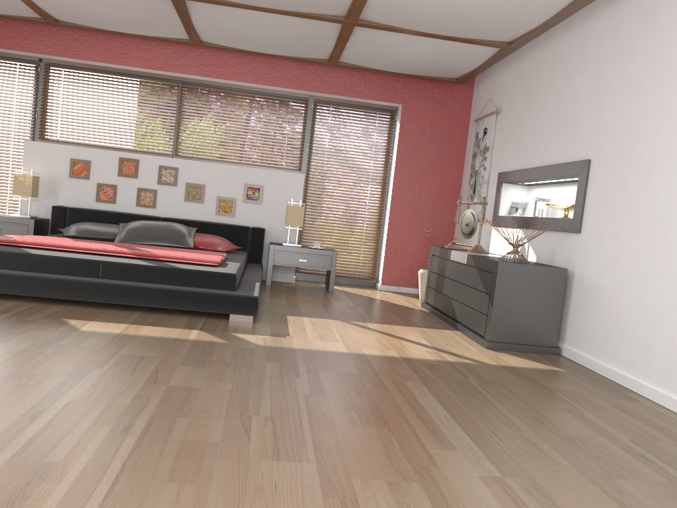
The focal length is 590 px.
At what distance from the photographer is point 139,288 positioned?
3886 mm

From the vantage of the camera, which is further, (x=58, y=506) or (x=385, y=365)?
(x=385, y=365)

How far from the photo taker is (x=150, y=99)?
640cm

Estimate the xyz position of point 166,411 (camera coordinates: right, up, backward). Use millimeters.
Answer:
(-643, -586, -2188)

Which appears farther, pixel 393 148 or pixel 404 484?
pixel 393 148

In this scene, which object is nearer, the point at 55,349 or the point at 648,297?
the point at 55,349

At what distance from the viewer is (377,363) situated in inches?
129

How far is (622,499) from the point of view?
6.13 feet

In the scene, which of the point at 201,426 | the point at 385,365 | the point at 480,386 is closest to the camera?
the point at 201,426

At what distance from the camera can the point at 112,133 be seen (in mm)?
6381

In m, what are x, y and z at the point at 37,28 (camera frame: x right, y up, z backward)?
(-3.11, 2.33, -6.05)

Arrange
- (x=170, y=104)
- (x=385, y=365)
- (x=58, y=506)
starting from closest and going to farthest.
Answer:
(x=58, y=506), (x=385, y=365), (x=170, y=104)

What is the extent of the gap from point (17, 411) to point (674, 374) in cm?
301

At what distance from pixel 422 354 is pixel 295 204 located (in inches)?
124

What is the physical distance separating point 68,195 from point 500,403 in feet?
16.6

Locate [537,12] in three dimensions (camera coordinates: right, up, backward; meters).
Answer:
(1.39, 1.68, -4.09)

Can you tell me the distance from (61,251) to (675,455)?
394 cm

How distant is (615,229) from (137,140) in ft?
16.1

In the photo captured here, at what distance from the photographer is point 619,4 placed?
12.7 feet

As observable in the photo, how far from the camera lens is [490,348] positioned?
158 inches

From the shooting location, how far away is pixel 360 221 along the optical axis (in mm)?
6839

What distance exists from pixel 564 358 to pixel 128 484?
321 centimetres

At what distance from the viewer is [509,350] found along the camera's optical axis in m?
4.04
